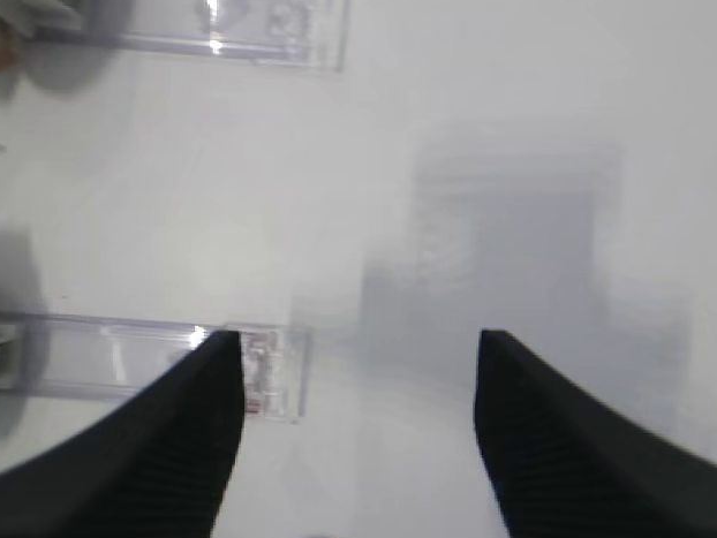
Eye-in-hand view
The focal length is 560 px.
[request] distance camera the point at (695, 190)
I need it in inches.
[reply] 9.3in or so.
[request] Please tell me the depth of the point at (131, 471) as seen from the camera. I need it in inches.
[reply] Close to 2.7in.
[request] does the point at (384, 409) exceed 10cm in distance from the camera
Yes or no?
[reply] Yes.
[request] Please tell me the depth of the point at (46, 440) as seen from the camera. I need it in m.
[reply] It's 0.240m away.
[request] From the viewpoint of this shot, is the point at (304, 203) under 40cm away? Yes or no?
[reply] Yes.
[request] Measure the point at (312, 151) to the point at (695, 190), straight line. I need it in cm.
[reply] The distance is about 16.1cm.
